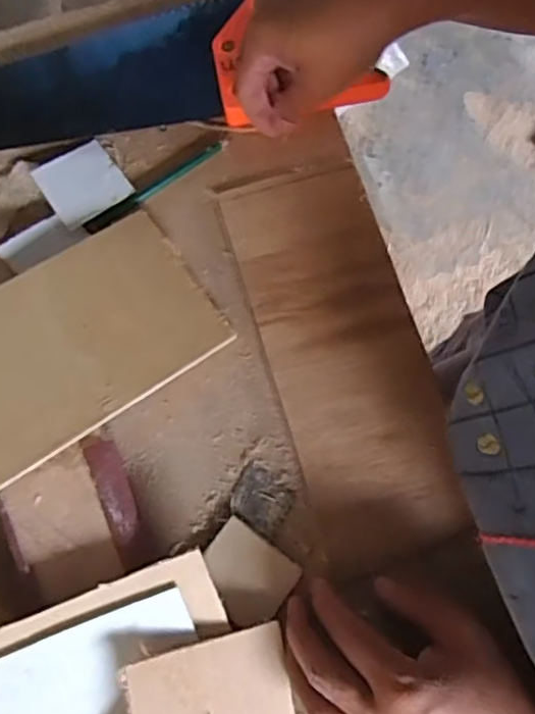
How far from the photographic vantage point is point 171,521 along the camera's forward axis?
424 mm

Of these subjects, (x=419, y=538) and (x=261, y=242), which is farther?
(x=261, y=242)

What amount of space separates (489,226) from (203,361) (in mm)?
947

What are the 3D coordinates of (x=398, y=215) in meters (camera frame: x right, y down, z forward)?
(0.253, -0.272, 1.268)

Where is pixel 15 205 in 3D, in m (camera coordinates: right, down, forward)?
(-0.181, -0.109, 0.475)

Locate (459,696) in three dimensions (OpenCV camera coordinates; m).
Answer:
(0.099, 0.174, 0.344)

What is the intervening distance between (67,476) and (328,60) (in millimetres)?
294

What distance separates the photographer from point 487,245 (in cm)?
124.5

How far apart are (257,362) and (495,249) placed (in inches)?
36.81

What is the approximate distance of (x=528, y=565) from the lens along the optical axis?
0.311 m

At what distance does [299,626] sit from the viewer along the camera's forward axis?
387 millimetres

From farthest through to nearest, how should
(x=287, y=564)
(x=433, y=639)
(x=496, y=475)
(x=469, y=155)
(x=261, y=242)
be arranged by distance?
1. (x=469, y=155)
2. (x=261, y=242)
3. (x=287, y=564)
4. (x=433, y=639)
5. (x=496, y=475)

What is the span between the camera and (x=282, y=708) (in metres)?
0.381

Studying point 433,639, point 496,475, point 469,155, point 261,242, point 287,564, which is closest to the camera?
point 496,475

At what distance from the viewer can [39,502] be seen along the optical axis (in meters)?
0.412

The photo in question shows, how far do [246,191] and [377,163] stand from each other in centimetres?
92.4

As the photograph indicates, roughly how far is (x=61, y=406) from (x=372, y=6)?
29.3 centimetres

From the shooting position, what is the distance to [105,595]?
0.384m

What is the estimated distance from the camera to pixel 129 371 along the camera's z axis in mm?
425

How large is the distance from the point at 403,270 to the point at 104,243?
882 millimetres

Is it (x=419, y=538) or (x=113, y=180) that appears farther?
(x=113, y=180)

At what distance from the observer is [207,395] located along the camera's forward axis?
0.442m
